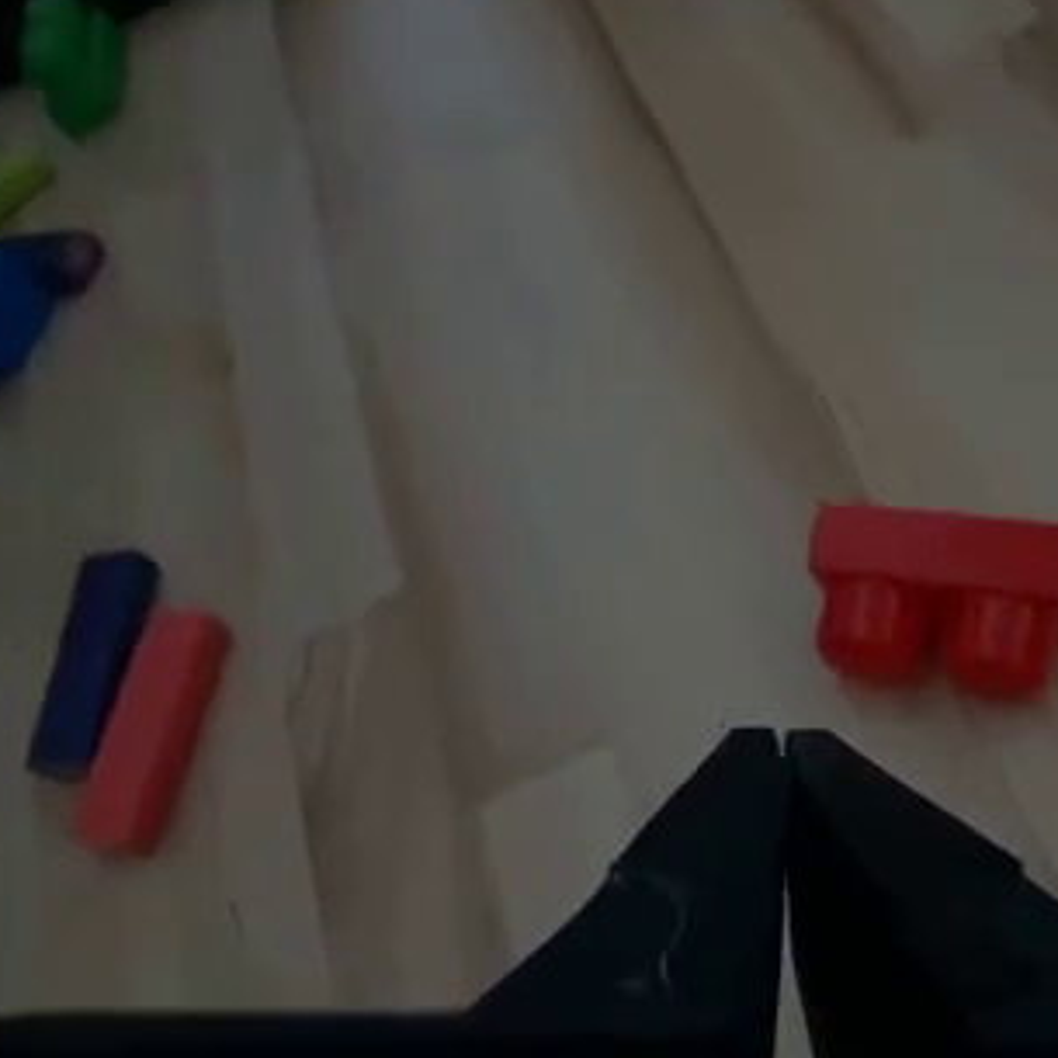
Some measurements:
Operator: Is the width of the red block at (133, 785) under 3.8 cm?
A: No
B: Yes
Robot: B
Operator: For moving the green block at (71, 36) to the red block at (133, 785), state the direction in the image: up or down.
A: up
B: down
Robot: B
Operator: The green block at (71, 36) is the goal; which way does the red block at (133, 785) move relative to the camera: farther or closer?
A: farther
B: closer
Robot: A
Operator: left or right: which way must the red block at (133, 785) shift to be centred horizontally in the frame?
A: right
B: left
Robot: A
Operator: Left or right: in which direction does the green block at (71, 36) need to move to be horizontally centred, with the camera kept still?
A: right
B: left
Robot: A
